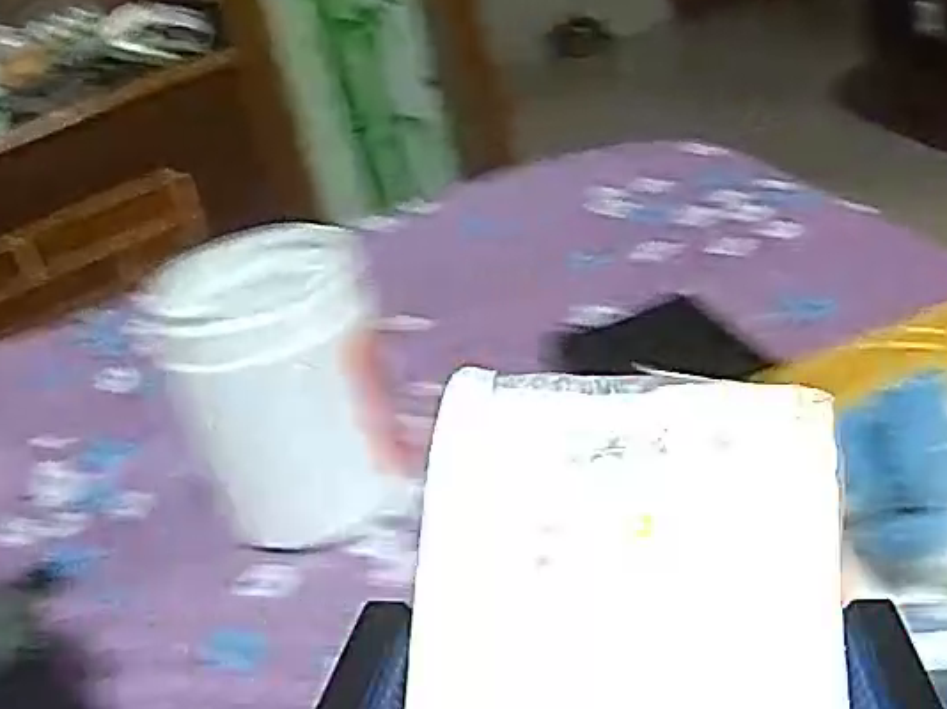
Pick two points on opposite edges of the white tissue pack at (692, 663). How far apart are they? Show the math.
Real span ≈ 4.4 cm
Opposite edges: (408, 655), (846, 668)
Span in the image = sqrt((846 - 408)^2 + (668 - 655)^2) = 438 px
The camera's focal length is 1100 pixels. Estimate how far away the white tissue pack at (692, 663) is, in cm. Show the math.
Depth = focal length * real span / span in the image = 1100 * 4.4 / 438 = 11.1 cm
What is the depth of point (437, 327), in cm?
57.1
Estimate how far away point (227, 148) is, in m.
1.198
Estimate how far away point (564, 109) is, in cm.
391.3
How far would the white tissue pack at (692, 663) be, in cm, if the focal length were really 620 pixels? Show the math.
Depth = focal length * real span / span in the image = 620 * 4.4 / 438 = 6.2 cm
